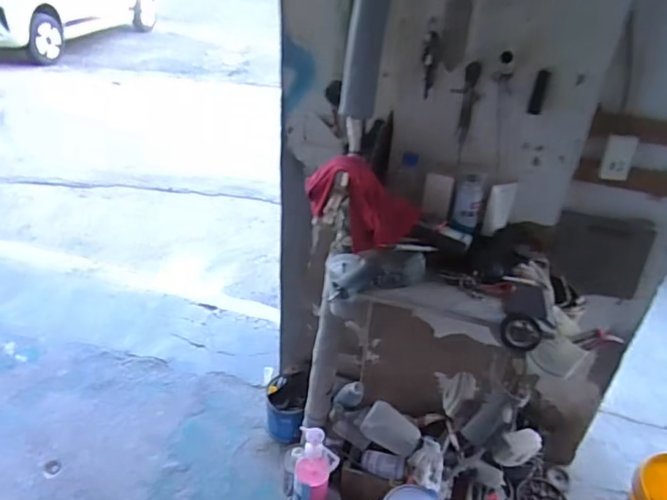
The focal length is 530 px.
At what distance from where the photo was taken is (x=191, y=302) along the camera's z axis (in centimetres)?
232.7

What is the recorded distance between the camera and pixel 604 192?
3.939 feet

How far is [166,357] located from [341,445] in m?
0.82

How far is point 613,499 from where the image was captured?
1.62m

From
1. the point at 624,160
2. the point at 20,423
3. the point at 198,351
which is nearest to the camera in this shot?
the point at 624,160

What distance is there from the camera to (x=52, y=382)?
1.86 m

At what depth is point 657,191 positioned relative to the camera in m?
1.16

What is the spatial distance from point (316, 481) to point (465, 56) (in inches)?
43.74

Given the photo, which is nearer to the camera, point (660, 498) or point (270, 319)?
point (660, 498)

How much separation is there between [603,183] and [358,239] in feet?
1.95

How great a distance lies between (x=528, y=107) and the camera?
41.22 inches

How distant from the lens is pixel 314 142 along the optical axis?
136.6 centimetres

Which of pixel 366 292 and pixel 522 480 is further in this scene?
pixel 522 480

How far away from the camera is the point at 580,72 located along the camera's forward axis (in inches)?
39.72

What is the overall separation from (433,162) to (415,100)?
0.460ft

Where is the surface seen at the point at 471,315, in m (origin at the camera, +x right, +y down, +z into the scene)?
(0.271, 0.129, 1.031)

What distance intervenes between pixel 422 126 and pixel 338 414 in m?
0.89

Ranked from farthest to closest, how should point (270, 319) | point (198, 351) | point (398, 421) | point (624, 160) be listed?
point (270, 319) > point (198, 351) > point (398, 421) > point (624, 160)

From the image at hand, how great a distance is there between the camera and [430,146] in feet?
3.74

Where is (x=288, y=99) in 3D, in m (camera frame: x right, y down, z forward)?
(-0.114, -0.382, 1.340)

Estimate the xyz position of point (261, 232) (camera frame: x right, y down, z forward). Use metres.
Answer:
(-0.405, -0.097, 2.970)

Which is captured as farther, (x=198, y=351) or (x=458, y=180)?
(x=198, y=351)

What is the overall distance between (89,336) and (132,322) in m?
0.17
